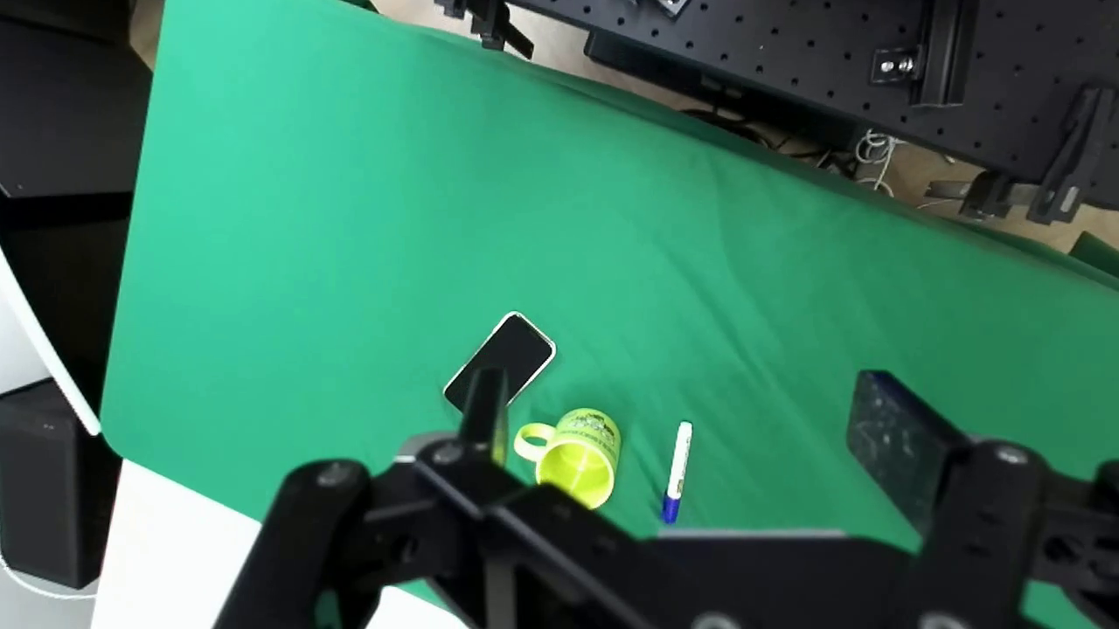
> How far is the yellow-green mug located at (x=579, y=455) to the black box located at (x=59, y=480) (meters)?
1.202
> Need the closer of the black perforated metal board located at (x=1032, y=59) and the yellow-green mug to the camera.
black perforated metal board
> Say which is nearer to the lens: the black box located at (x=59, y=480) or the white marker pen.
white marker pen
